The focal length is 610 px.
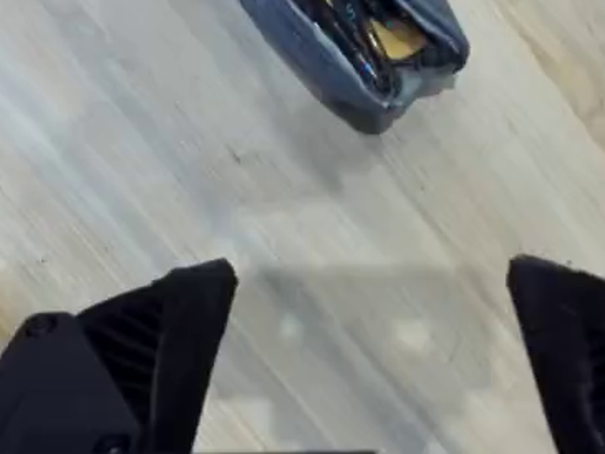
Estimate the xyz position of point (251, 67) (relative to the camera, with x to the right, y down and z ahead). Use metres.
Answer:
(-0.033, -0.107, 0.412)

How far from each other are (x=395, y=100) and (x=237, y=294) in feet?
0.54

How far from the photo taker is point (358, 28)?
0.38m

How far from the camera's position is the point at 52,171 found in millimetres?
407

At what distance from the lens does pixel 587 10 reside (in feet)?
1.38

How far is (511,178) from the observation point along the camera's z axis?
0.42 meters

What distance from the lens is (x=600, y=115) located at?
42.1cm

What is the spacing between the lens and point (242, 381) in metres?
0.41

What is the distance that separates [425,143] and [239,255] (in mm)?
149

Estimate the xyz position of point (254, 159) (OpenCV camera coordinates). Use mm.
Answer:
(-31, -45, 412)

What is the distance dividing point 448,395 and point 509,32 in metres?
0.26

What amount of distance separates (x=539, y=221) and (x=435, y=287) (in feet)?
0.29

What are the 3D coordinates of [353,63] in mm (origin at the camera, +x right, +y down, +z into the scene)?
(32, -100, 370)

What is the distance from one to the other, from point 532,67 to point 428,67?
9.5 centimetres

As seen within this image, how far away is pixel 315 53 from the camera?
370 millimetres

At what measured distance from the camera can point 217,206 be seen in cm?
41.1

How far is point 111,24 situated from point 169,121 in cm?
7.2

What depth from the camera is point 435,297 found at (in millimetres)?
417
